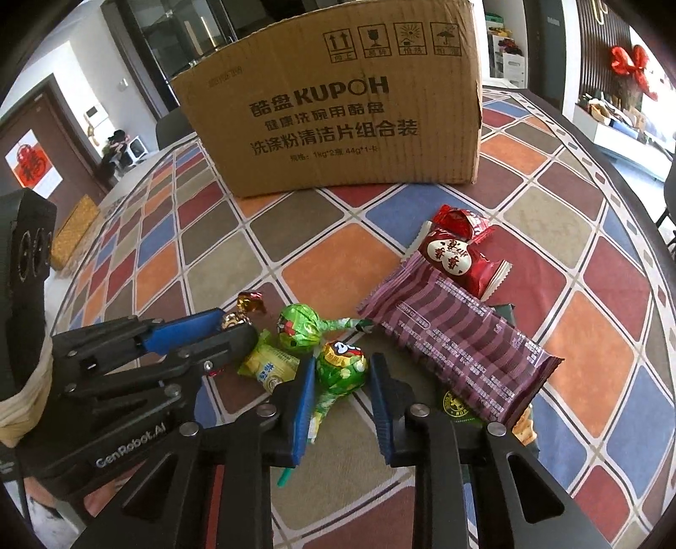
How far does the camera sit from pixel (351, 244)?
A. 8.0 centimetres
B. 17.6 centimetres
B
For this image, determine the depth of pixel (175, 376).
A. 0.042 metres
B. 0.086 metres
B
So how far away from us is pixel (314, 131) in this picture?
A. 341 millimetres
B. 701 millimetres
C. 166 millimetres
C
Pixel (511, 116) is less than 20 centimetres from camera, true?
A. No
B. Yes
A
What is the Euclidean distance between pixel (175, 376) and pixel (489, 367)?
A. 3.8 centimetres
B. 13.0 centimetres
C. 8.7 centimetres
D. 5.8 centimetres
B
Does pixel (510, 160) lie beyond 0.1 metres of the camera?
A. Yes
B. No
A
